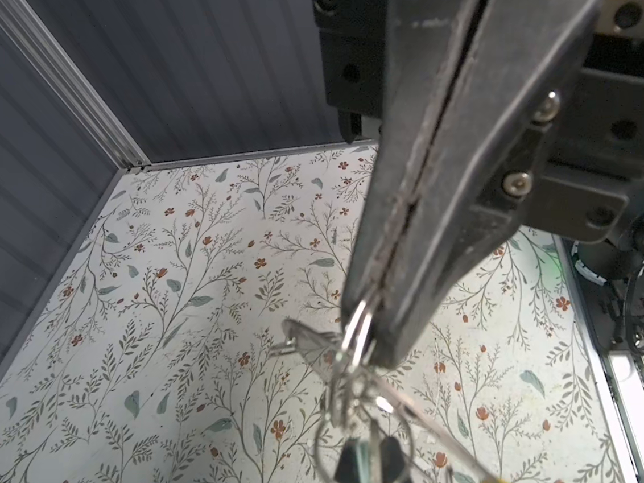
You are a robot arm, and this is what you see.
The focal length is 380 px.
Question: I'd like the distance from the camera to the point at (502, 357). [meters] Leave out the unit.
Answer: 0.377

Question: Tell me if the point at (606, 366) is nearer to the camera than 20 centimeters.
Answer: no

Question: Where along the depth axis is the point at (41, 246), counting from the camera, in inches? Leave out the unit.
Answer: 25.9

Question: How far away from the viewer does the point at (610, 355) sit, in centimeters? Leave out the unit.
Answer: 34.7

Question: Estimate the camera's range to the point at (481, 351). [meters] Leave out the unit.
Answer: 0.387

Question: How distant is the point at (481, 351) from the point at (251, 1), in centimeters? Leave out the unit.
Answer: 52.9

